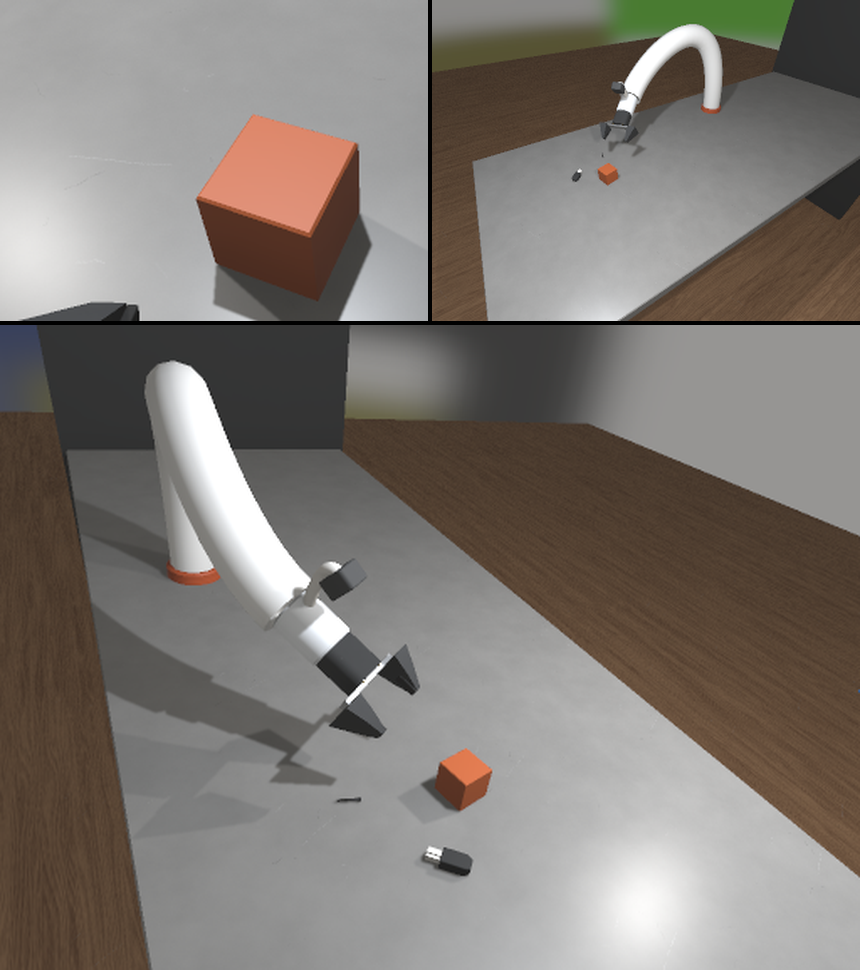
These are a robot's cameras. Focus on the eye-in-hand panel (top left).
Which object lies further away from the lens, the surface at (123, 95) or the surface at (364, 280)? -> surface at (123, 95)
Which object lies further away from the lens, the surface at (108, 138) or the surface at (256, 200)? -> surface at (108, 138)
Which object lies further away from the lens, the block near (283, 205) or the surface at (345, 92)? -> surface at (345, 92)
Which object lies further away from the lens, the surface at (386, 210) or the surface at (302, 176)? -> surface at (386, 210)
How much distance lies between the surface at (123, 95) and the block near (283, 205), point to point? (in mm) No need to be exact. Number only. -> 139
